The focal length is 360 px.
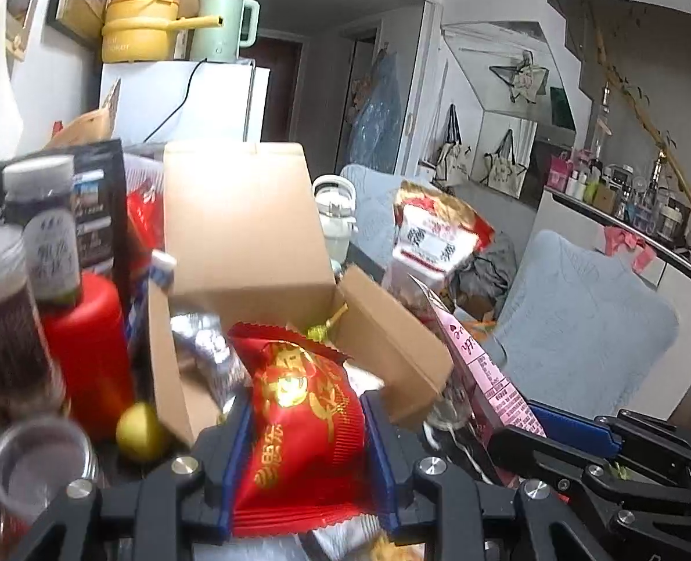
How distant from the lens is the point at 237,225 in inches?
18.35

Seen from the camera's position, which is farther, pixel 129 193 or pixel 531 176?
pixel 531 176

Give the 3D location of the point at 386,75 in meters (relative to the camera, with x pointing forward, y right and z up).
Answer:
(2.134, 0.312, 1.399)

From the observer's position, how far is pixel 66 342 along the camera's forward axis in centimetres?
21.2

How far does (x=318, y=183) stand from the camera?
754 millimetres

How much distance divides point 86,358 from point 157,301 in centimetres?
11.8

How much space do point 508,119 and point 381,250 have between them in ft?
7.013

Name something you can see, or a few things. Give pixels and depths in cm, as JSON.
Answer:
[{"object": "red snack packet", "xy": [306, 434], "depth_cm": 8.6}, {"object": "small yellow ball", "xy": [141, 430], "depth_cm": 25.5}, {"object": "open cardboard box", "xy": [248, 238], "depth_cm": 46.6}, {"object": "red bottle", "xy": [90, 341], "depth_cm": 23.1}]

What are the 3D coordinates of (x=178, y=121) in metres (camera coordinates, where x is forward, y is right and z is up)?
(0.883, -0.470, 0.475)

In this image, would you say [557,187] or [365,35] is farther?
[365,35]

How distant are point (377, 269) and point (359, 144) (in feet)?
5.471

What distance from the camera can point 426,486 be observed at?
7.2 cm

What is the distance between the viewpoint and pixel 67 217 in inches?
7.70

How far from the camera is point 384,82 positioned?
84.16 inches

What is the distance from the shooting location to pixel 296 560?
22.5cm

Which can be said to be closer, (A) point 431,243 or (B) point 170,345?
(B) point 170,345

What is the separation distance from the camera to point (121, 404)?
0.277 metres

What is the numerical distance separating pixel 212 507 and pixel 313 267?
44.2 cm
